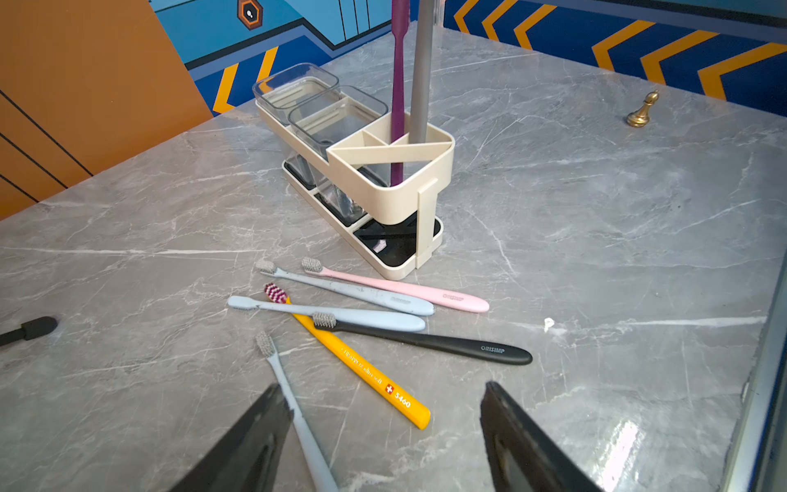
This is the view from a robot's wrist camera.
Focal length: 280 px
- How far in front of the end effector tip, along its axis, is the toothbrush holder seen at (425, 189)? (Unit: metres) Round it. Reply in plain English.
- 0.14m.
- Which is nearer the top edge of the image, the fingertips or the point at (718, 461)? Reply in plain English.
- The fingertips are closer to the top edge than the point at (718, 461).
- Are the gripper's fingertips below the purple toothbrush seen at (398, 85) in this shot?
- Yes.
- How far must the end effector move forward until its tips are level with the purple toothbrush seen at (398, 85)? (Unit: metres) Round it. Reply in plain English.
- Approximately 0.19m.
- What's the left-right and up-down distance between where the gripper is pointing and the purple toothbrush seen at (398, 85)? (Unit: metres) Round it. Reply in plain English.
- 0.01m right and 0.09m up, roughly.
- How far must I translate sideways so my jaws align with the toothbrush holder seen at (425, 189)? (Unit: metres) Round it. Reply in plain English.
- 0.03m right, roughly.
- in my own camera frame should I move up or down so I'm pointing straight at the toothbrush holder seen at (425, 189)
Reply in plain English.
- Up in the wrist-cam view.
